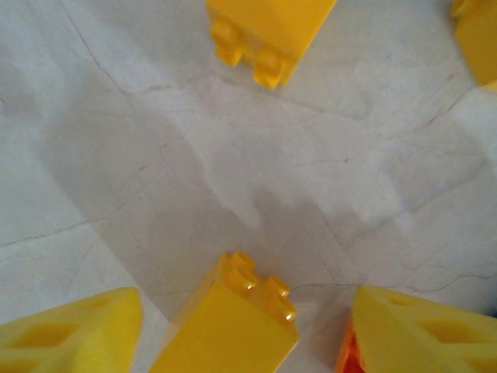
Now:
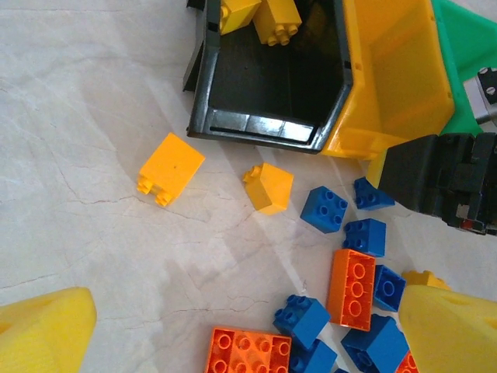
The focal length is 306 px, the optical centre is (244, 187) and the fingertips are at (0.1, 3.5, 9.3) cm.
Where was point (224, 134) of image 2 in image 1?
out of view
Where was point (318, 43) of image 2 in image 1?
out of view
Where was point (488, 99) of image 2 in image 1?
out of view
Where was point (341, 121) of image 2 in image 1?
out of view
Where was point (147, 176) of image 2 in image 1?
[227, 14]
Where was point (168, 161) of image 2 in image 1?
out of view
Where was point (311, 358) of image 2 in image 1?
out of view
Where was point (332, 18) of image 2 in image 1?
out of view
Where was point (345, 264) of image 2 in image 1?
out of view
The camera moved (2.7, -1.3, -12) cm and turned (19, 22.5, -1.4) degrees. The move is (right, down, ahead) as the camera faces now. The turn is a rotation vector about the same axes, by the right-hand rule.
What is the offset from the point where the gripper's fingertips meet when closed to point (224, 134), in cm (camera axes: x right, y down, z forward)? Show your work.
Match in image 1: out of view, so can't triangulate
Depth ≈ 23.7 cm
Right of the camera = (x - centre x) * depth / focal length = (224 - 244) * 23.7 / 306 = -1.5 cm
Down from the camera = (y - centre y) * depth / focal length = (134 - 187) * 23.7 / 306 = -4.1 cm
Offset = (right, down, depth) - fingertips = (-1.5, -4.1, 23.7) - (0.1, 3.5, 9.3) = (-1.6, -7.6, 14.4) cm
Would the fingertips close on that exact spot? no
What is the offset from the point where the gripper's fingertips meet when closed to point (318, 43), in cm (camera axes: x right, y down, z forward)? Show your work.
Match in image 1: out of view, so can't triangulate
Depth ≈ 27.2 cm
Right of the camera ≈ 6.7 cm
Down from the camera ≈ -12.9 cm
Offset = (right, down, depth) - fingertips = (6.7, -12.9, 27.2) - (0.1, 3.5, 9.3) = (6.6, -16.4, 17.9) cm
Would the fingertips close on that exact spot? no
